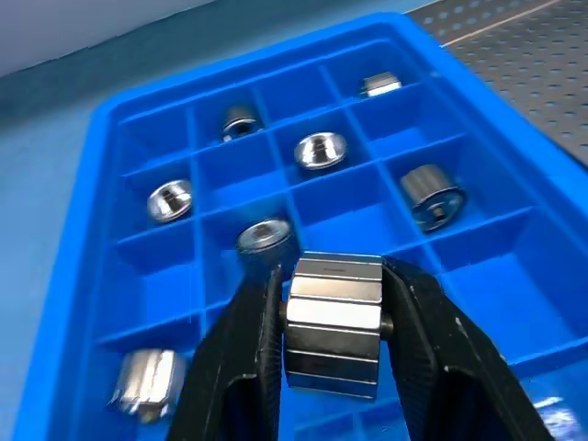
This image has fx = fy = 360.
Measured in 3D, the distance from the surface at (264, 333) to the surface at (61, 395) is 4 inches.
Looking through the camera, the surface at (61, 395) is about 5 inches away.
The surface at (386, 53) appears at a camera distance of 10 inches.
